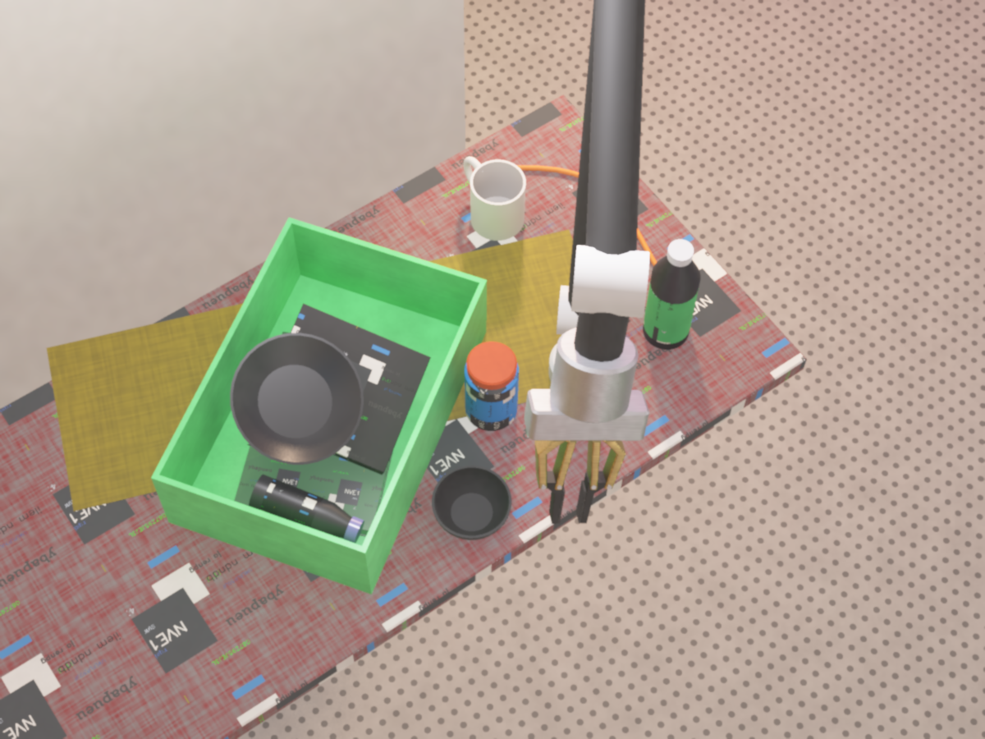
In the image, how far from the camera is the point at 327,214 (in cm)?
264.1

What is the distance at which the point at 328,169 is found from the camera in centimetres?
254.9

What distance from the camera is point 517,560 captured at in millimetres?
2854

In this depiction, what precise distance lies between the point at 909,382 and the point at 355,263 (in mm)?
1365

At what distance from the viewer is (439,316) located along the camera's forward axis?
6.849 feet

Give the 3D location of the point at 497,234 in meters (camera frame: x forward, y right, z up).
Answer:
(2.148, 0.007, 0.176)

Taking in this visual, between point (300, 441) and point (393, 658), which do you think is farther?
point (393, 658)

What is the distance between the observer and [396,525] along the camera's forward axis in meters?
1.930

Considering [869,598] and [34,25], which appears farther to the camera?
[869,598]

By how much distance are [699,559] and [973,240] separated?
878 millimetres

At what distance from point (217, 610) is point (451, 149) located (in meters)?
1.066

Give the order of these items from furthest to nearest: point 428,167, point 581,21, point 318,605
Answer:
point 581,21
point 428,167
point 318,605

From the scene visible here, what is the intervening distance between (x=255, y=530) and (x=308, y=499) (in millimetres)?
71

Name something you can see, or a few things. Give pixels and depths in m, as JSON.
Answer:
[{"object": "bowl", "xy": [471, 502], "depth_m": 1.968}, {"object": "mug", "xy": [496, 198], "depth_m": 2.189}]

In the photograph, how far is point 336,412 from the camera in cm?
193.5

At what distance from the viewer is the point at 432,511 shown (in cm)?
192.9

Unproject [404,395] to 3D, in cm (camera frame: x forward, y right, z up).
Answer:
(196.1, -10.5, -3.1)

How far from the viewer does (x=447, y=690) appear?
8.982 ft
